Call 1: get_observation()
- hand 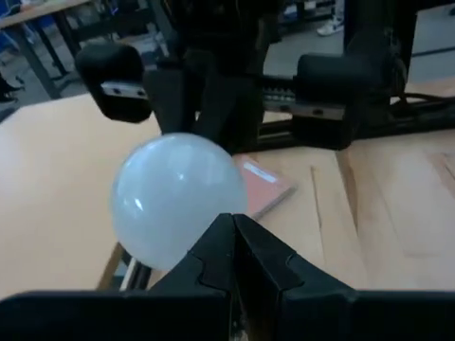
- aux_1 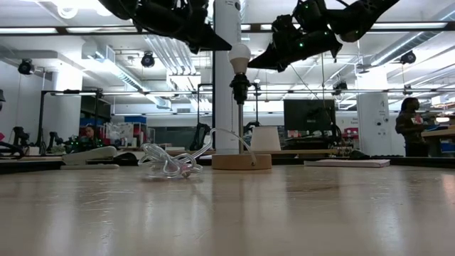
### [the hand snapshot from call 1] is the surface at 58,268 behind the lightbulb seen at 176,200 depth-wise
yes

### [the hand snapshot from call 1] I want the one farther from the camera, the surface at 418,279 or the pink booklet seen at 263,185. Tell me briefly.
The pink booklet seen at 263,185 sits farther back.

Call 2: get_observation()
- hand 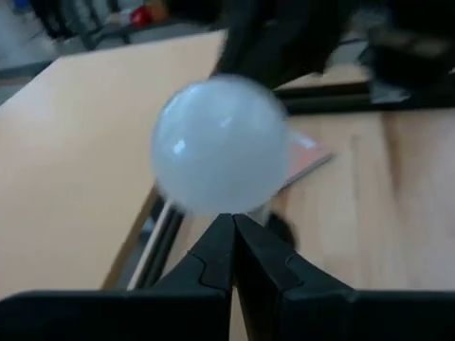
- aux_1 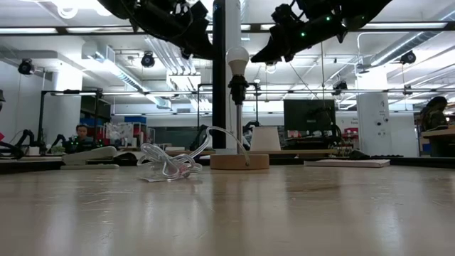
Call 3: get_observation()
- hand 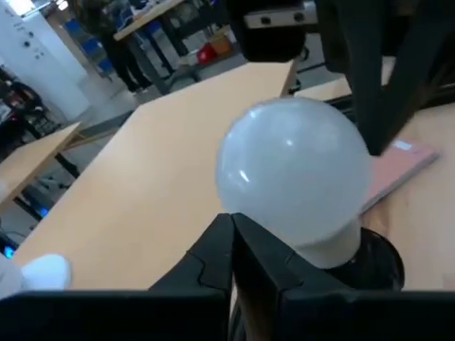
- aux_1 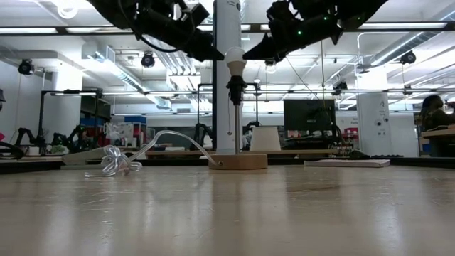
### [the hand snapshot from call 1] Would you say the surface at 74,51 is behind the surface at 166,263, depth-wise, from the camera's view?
yes

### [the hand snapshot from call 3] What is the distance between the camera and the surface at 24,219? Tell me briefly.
216 centimeters, roughly.

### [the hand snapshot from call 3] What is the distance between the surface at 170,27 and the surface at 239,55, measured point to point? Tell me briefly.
The distance is about 82 centimeters.

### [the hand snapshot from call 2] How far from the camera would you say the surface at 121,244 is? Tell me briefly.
It's roughly 44 centimeters from the lens.

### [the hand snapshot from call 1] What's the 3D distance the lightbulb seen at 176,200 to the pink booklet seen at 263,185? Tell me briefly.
Around 41 centimeters.

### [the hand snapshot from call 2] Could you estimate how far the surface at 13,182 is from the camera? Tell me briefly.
Roughly 62 centimeters.

